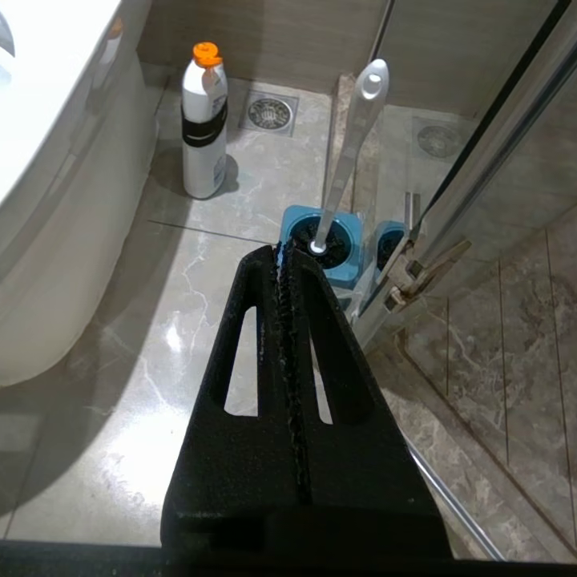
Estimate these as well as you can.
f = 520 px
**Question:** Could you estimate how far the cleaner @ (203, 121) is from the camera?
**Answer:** 699 mm, roughly.

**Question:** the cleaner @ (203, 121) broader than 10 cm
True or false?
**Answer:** false

